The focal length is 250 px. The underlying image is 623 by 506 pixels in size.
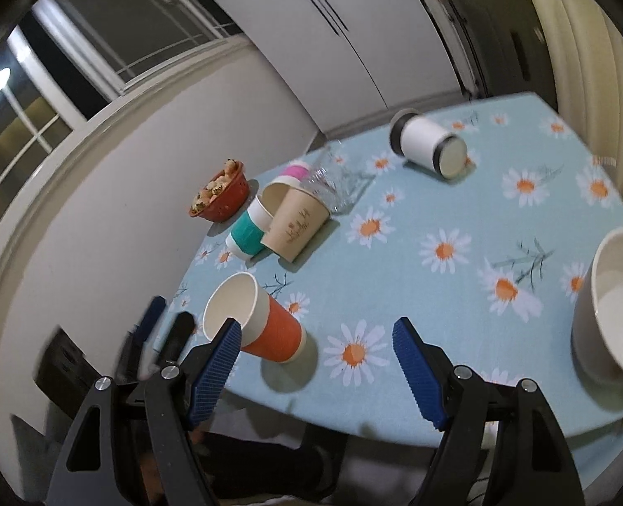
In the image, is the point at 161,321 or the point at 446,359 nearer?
the point at 446,359

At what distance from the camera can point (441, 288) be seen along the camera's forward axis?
0.207 m

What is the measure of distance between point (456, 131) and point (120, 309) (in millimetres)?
937

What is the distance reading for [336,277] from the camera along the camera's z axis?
291mm

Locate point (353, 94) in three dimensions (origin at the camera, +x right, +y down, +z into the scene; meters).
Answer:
(0.258, -0.998, 1.352)

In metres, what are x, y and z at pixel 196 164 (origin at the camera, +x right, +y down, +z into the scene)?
(-0.460, -0.357, 0.897)

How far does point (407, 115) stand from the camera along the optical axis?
28.6cm

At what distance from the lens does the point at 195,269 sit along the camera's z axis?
0.540 metres

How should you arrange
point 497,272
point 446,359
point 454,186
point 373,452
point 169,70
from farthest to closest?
point 169,70
point 373,452
point 454,186
point 497,272
point 446,359

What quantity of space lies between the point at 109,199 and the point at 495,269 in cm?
92.7

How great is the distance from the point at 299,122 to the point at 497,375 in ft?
5.555

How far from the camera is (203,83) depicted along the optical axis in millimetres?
920

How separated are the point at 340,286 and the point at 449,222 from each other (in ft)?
0.460

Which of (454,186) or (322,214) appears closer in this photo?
(454,186)

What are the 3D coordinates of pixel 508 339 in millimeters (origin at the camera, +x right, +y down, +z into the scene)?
(153, 66, 143)

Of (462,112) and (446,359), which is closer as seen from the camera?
(446,359)

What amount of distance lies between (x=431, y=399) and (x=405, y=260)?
0.633 ft

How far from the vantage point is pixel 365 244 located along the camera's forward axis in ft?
0.964

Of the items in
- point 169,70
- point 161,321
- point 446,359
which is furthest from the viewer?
point 169,70

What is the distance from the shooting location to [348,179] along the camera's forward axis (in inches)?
13.53

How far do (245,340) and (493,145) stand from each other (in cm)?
38.2

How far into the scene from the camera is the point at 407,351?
96mm

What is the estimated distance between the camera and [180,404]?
0.204 ft
